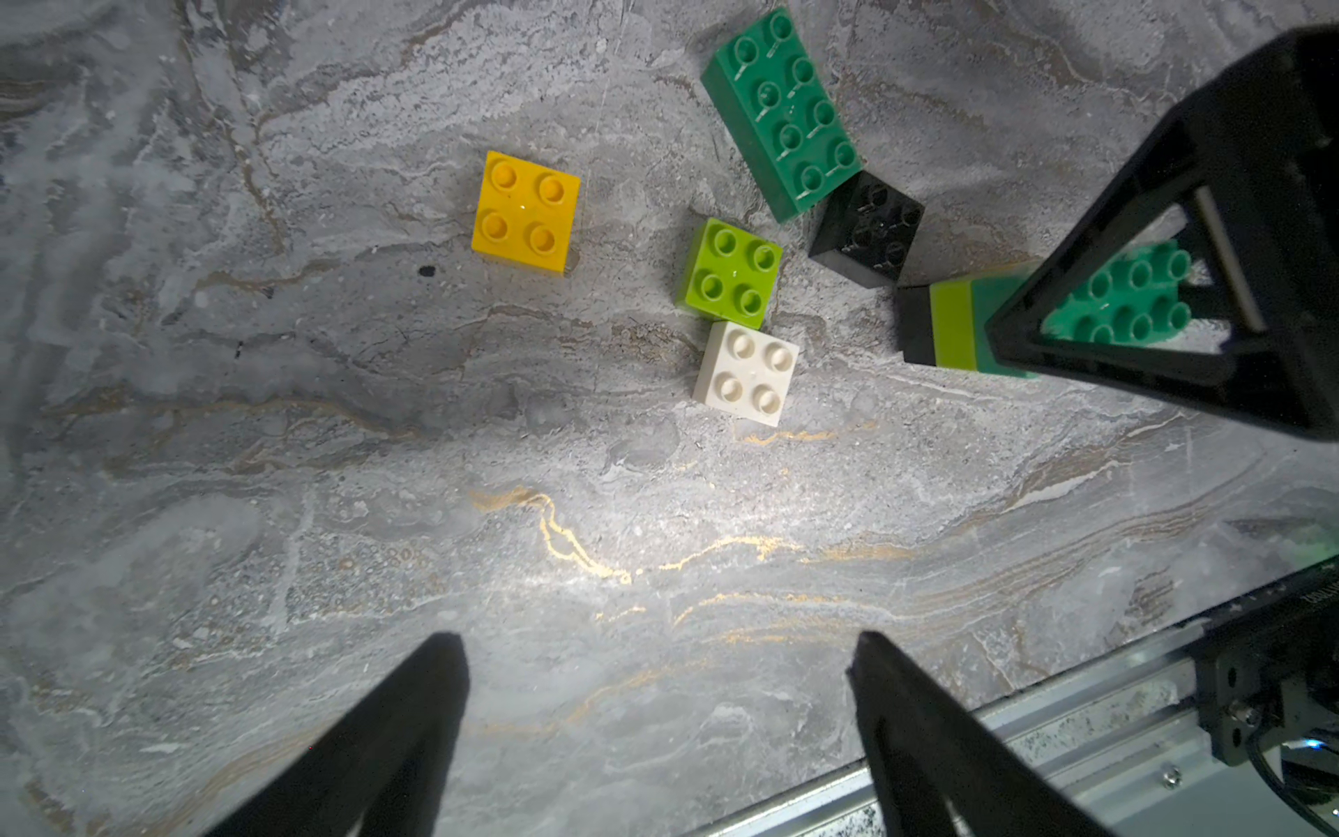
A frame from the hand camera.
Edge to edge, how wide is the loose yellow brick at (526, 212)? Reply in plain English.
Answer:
The loose yellow brick at (526, 212) is roughly 3.2 cm across.
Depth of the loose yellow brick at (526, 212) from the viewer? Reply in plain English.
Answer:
The camera sees the loose yellow brick at (526, 212) at a depth of 16.2 cm.
